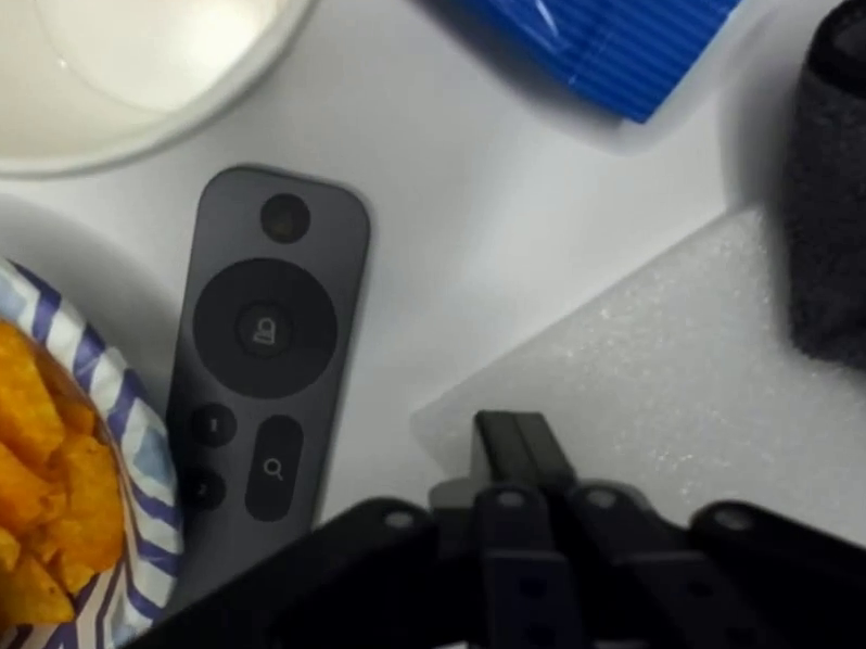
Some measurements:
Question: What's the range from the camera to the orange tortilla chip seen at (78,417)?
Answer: ~216 millimetres.

